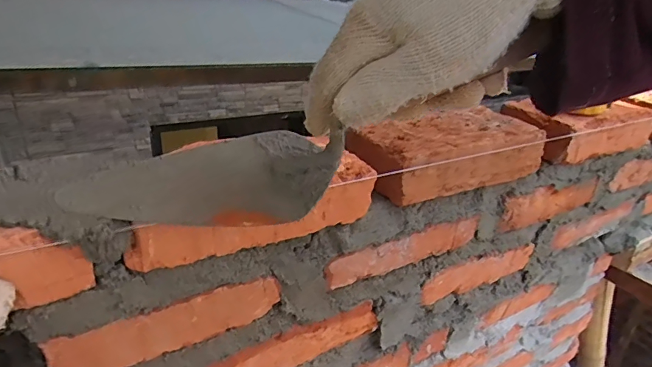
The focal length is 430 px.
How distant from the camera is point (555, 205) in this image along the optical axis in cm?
53.5

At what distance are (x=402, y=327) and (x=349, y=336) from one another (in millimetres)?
79

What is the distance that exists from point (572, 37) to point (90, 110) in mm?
1656

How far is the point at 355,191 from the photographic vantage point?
353 mm

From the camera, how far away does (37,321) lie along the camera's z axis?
26.1 cm

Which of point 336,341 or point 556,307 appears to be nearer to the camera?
point 336,341

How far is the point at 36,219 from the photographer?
25.1 cm

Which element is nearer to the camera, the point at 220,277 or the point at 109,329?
the point at 109,329

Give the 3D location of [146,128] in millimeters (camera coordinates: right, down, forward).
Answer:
(-696, -213, 1682)

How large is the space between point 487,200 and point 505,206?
38 millimetres

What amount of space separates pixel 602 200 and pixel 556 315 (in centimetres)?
21.4

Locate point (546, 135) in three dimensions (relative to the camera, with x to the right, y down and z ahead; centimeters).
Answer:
(23.4, -5.1, 46.2)

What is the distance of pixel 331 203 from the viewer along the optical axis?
0.348 metres

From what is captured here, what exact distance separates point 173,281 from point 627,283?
0.752 m

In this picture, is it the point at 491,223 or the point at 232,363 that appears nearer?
the point at 232,363

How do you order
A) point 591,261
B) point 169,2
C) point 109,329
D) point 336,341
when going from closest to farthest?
point 109,329 < point 336,341 < point 591,261 < point 169,2

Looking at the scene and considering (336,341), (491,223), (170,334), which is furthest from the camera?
(491,223)

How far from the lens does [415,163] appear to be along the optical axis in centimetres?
37.9

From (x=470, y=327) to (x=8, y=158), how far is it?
5.099ft

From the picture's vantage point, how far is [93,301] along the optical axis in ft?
0.904

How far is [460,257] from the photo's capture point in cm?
48.5

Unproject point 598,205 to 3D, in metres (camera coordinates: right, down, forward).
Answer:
(0.380, 0.030, 0.606)

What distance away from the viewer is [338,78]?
246 millimetres
